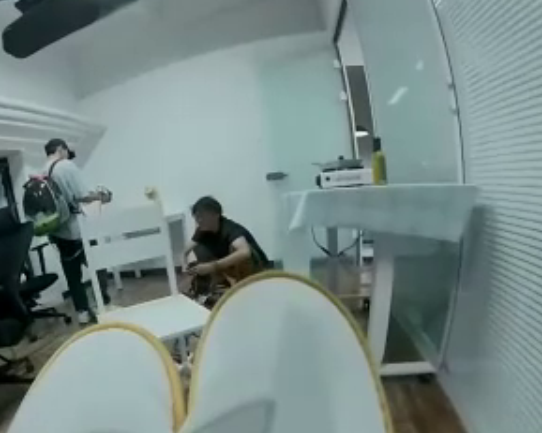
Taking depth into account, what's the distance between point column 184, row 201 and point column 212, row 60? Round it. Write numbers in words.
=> Five feet.
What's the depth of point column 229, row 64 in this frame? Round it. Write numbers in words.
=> Ten feet.
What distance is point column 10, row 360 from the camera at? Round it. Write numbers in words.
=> Three feet.
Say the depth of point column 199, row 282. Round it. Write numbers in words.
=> Six feet.
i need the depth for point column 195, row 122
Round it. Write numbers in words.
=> Ten feet.
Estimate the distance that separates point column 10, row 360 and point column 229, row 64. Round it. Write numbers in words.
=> Eleven feet.
